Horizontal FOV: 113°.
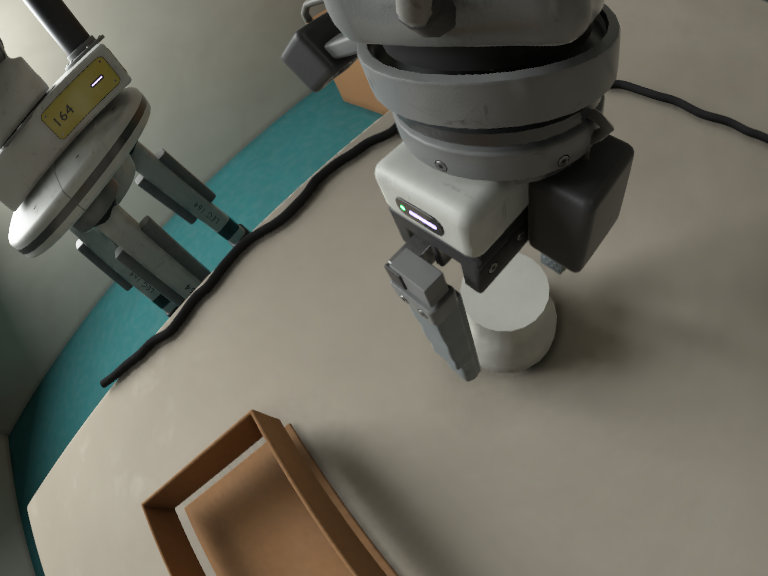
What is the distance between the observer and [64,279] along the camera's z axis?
4.995ft

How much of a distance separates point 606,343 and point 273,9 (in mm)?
2043

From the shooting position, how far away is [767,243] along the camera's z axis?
0.211 m

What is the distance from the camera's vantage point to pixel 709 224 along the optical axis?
9.39 inches

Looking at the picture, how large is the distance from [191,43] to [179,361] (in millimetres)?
1722

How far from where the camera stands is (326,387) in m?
0.280

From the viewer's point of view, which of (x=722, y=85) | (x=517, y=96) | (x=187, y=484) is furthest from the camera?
(x=722, y=85)

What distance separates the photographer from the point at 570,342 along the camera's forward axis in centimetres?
24.0

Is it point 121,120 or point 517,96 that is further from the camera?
point 121,120

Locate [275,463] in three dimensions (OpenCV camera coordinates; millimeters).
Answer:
(-80, 129, 259)

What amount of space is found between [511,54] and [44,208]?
1.897ft

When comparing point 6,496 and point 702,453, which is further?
point 6,496

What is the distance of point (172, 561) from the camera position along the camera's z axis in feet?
0.650

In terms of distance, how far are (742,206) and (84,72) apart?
771mm

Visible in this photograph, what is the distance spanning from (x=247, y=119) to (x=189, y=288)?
1522mm

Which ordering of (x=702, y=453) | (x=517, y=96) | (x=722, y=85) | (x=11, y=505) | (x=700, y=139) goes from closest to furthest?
(x=517, y=96)
(x=702, y=453)
(x=700, y=139)
(x=722, y=85)
(x=11, y=505)

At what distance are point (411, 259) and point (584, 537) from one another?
20.0cm

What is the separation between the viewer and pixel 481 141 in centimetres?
8.4

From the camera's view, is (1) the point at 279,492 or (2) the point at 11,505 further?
(2) the point at 11,505

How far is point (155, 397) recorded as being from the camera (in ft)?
1.075

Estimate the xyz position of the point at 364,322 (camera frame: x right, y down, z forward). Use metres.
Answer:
(-0.015, 0.026, 0.297)

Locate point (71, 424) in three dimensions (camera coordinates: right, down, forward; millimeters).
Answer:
(-1517, 663, 1377)

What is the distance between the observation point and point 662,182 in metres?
0.270
